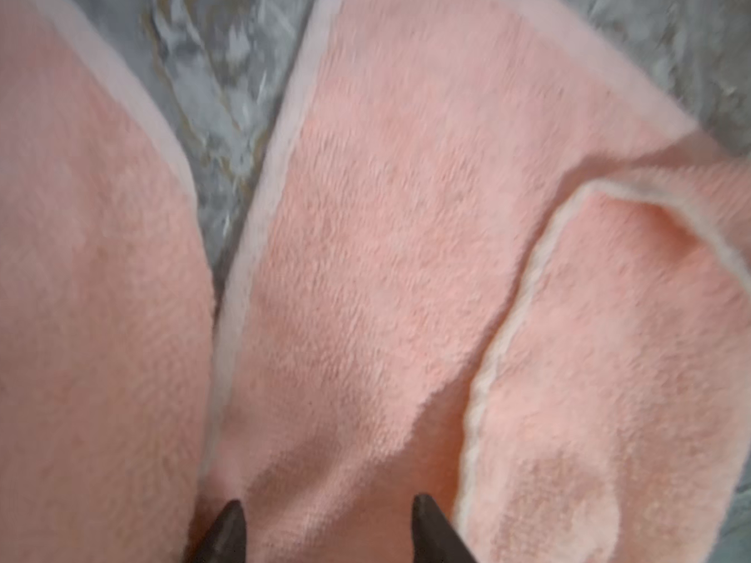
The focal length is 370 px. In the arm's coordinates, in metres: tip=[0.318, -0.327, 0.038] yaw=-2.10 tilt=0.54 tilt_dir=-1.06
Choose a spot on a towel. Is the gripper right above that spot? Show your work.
Towel: at (518, 281)
Going straight down, the gripper lands at: (305, 483)
Gap right in the image: about 0.073 m
Gap up in the image: about 0.058 m
Image right, in the arm's axes = (cos(yaw), sin(yaw)) = (cos(-2.10), sin(-2.10)) = (-0.505, -0.863)
Image up, in the arm's axes = (-sin(yaw), cos(yaw)) = (0.863, -0.505)
Move = gap right * image right + gap up * image up = 0.073 * (-0.505, -0.863) + 0.058 * (0.863, -0.505) = (0.013, -0.092) m
New position = tip + move = (0.318, -0.327) + (0.013, -0.092) = (0.331, -0.419) m
Length of the move = sqrt(0.013^2 + (-0.092)^2) = 0.093 m
Lined up (within 0.02 m)? 0.093 >= 0.02, so no
